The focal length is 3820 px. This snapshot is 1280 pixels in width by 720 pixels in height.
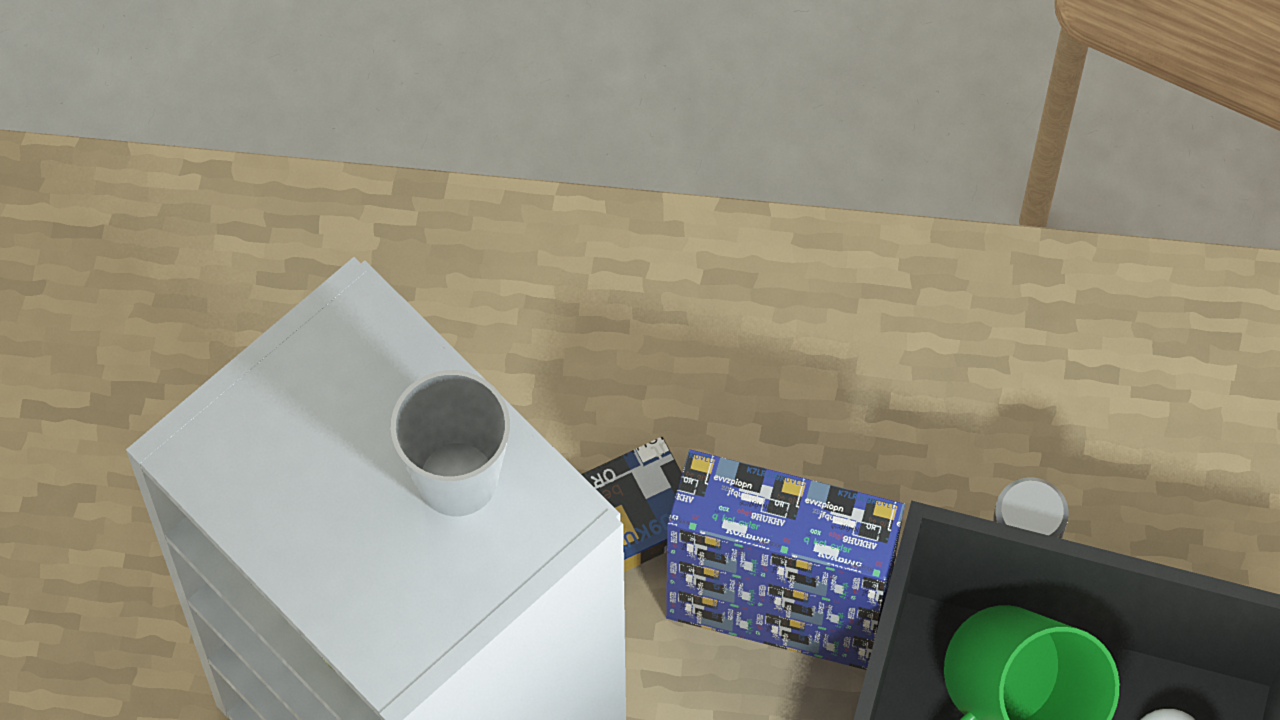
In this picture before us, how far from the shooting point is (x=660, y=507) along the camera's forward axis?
2882 millimetres

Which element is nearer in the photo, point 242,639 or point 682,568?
point 242,639

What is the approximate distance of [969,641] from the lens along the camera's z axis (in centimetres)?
273.9

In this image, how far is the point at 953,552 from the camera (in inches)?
109.33

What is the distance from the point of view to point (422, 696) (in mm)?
2297

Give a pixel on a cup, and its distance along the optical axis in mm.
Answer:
(452, 439), 2350 mm

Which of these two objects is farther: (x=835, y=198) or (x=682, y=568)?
(x=835, y=198)

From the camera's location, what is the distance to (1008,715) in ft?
9.12

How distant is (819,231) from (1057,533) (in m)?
0.36

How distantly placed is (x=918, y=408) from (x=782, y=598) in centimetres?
25.1

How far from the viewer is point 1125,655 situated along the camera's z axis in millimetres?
2865

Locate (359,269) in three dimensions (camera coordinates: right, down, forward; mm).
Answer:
(-176, -57, 2403)

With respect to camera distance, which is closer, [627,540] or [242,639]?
[242,639]

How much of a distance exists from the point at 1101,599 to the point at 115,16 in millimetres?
1514

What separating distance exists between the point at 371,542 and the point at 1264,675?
81.3 cm

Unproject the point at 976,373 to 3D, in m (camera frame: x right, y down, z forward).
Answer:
(0.260, 0.010, 2.954)

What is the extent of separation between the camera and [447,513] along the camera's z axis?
7.662 ft

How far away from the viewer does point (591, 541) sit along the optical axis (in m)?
2.33
